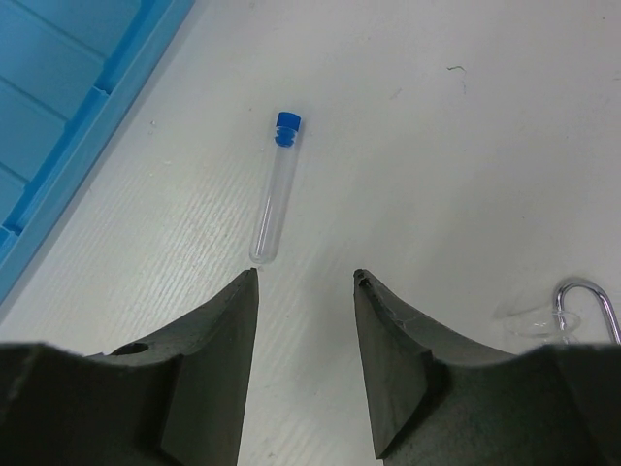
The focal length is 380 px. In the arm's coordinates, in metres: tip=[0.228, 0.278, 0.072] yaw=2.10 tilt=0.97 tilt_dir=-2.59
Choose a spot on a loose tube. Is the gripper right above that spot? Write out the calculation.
Loose tube: at (275, 189)
Going straight down, the gripper lands at: (310, 272)
Gap right in the picture ≈ -0.020 m
Gap up in the picture ≈ 0.047 m
Picture right, in the arm's axes = (cos(yaw), sin(yaw)) = (cos(2.10), sin(2.10)) = (-0.505, 0.863)
Picture up, in the arm's axes = (-sin(yaw), cos(yaw)) = (-0.863, -0.505)
Move = gap right × picture right + gap up × picture up = -0.020 × (-0.505, 0.863) + 0.047 × (-0.863, -0.505) = (-0.030, -0.041) m
Goal = tip + move = (0.228, 0.278) + (-0.030, -0.041) = (0.198, 0.237) m
Length of the move = √((-0.030)² + (-0.041)²) = 0.051 m
Lined up (within 0.02 m)? 0.051 ≥ 0.02, so no
